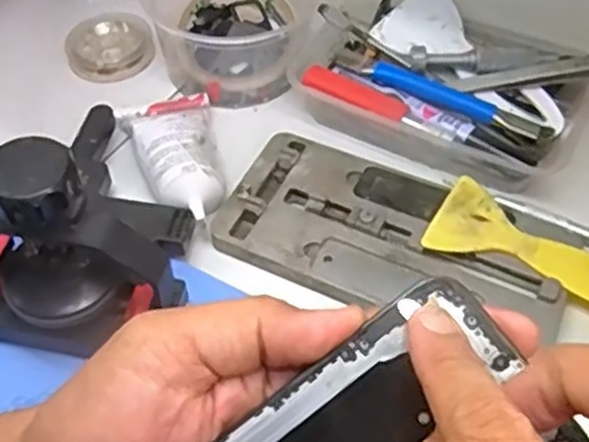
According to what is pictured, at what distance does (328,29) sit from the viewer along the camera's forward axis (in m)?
0.488

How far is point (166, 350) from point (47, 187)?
101mm

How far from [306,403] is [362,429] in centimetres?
1.8

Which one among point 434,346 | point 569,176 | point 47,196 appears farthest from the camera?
point 569,176

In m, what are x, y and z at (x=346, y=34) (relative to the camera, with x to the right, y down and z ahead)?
(0.034, -0.125, 0.498)

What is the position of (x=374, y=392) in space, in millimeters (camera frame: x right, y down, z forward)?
(24, 52, 235)

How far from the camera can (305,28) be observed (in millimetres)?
476

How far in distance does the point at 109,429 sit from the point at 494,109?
1.029 ft

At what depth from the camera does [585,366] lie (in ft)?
0.650

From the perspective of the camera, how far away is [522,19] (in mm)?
470

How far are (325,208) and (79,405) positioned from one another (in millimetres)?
220

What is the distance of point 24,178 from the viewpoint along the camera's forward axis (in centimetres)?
28.8

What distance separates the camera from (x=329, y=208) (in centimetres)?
41.2

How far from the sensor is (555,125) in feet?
1.476

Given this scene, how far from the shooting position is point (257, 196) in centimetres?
42.1

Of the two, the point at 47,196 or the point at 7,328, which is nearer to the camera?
the point at 47,196

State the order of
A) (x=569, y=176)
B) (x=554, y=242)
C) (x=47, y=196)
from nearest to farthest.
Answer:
(x=47, y=196), (x=554, y=242), (x=569, y=176)

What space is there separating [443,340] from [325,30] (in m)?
0.311

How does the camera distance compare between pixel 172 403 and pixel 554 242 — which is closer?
pixel 172 403

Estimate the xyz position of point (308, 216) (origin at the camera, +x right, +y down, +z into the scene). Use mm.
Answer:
(7, -3, 411)

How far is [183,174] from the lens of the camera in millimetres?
401

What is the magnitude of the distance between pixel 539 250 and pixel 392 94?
0.127 metres

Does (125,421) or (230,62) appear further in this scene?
(230,62)
